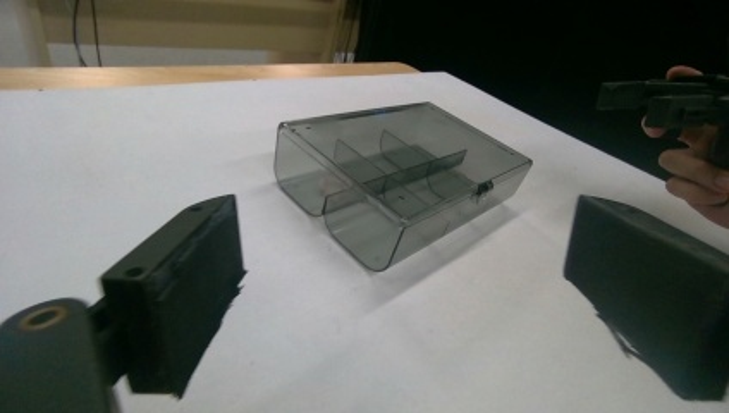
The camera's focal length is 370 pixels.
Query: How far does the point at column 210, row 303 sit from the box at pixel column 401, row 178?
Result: 23.4cm.
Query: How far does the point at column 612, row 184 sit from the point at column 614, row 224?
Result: 45.1cm.
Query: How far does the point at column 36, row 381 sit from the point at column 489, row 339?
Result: 21.0cm.
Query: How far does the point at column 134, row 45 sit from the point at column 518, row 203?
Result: 147.4cm.
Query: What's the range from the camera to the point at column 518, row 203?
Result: 35.9cm.
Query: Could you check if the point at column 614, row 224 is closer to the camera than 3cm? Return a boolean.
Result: False
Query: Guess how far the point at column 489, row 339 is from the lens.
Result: 21.5cm.
